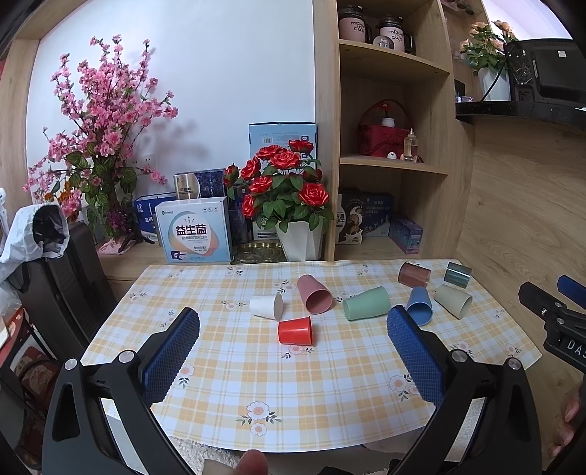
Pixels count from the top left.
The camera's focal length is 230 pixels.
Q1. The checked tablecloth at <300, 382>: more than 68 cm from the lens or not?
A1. Nope.

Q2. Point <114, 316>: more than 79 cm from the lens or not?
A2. Nope.

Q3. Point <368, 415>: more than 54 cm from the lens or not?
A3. Nope.

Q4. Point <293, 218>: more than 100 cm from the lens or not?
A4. Nope.

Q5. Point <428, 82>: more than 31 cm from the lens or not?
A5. Yep.

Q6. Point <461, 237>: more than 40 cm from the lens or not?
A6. Yep.

